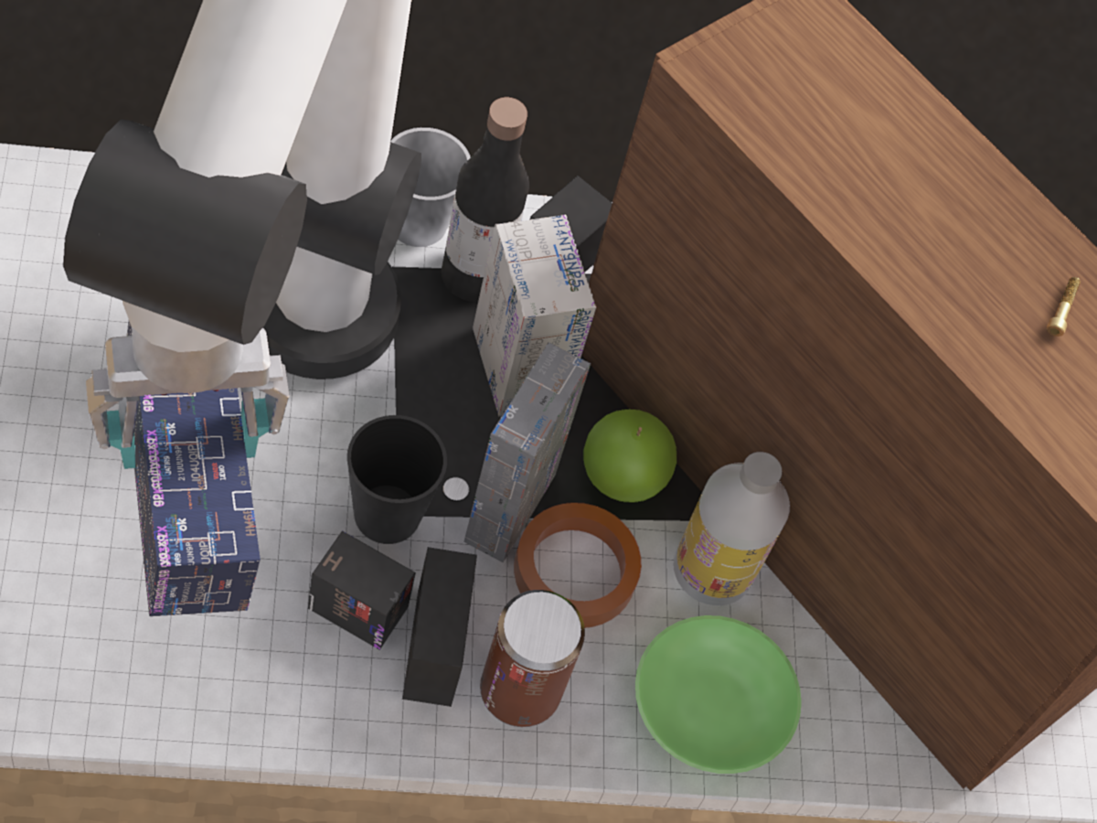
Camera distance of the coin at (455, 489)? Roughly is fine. 1.7 m
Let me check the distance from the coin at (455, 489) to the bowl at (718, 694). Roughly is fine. 0.3 m
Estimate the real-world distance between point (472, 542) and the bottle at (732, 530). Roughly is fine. 0.2 m
